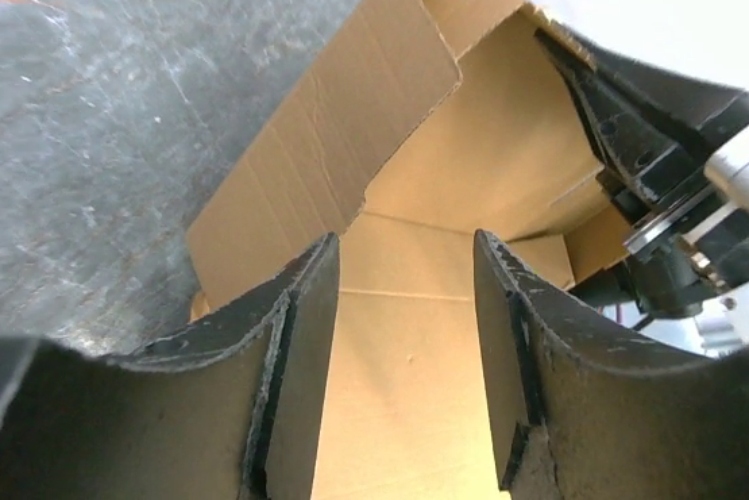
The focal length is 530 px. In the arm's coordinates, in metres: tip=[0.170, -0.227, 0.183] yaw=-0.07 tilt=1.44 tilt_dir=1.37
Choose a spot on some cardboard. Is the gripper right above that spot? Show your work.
Cardboard: at (393, 119)
Going straight down, the gripper lands at: (162, 341)
Gap right in the image ≈ 0.005 m
Gap up in the image ≈ 0.052 m
Image right, in the arm's axes = (cos(yaw), sin(yaw)) = (cos(-0.07), sin(-0.07)) = (0.998, -0.070)
Image up, in the arm's axes = (-sin(yaw), cos(yaw)) = (0.070, 0.998)
Move = gap right · image right + gap up · image up = 0.005 · (0.998, -0.070) + 0.052 · (0.070, 0.998) = (0.009, 0.052) m
Target = tip + move = (0.170, -0.227) + (0.009, 0.052) = (0.179, -0.175) m
Length of the move = √(0.009² + 0.052²) = 0.053 m
Lined up (within 0.02 m)? 0.053 ≥ 0.02, so no
